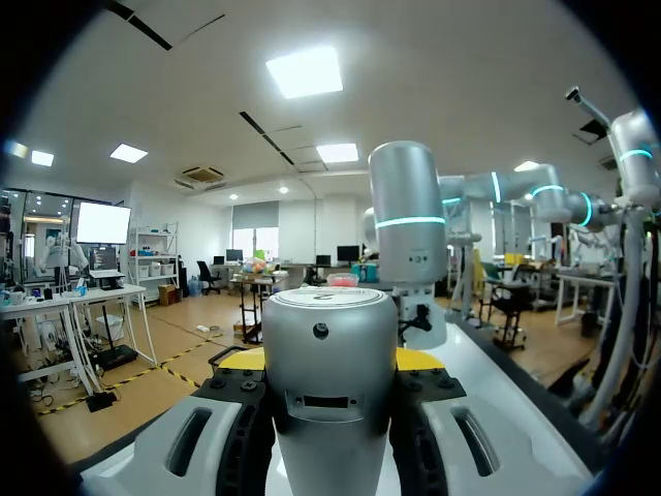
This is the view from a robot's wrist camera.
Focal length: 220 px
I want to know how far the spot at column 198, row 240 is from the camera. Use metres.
4.699 metres
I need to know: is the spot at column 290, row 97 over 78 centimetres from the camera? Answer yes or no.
yes
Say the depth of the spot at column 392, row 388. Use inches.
2.9 inches
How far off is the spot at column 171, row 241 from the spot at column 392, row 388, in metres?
5.397 metres
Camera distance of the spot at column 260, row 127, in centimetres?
232.9 centimetres
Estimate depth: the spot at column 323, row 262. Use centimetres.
486.6 centimetres
